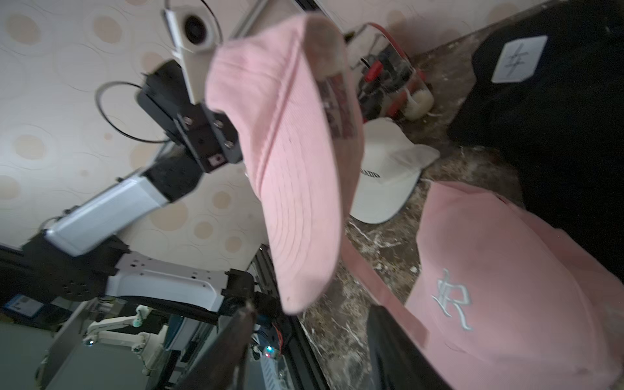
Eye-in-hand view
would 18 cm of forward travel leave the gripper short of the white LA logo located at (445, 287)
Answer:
no
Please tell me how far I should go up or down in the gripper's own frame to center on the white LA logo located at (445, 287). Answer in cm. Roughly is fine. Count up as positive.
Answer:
-8
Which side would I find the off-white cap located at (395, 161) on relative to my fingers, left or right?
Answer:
right
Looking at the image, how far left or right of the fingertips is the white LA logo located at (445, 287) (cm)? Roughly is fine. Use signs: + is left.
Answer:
-13
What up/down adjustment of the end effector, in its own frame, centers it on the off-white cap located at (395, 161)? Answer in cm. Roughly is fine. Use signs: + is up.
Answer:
-3
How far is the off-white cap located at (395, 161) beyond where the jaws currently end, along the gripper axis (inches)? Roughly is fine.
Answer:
12
